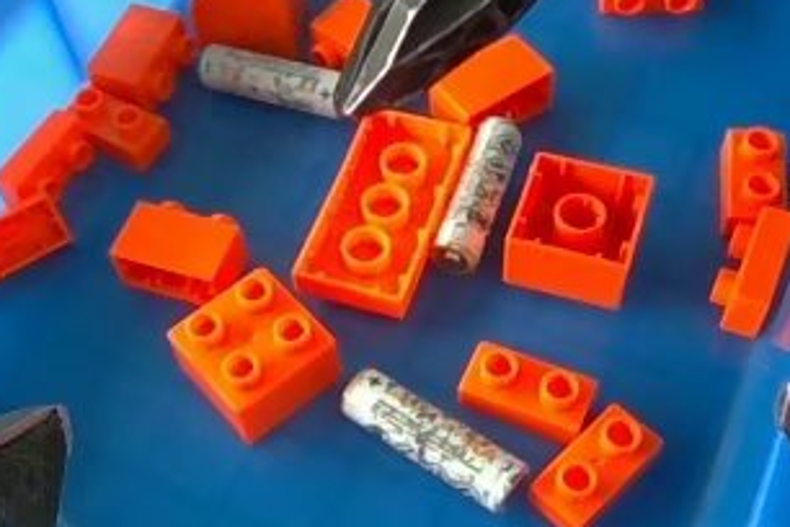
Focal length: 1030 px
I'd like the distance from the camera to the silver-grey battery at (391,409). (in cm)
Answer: 23.6 centimetres.
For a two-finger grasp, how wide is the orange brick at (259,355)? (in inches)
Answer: 1.2 inches.
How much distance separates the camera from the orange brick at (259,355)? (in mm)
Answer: 242 millimetres.
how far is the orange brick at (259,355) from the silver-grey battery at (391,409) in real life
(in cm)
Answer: 3.4 centimetres.
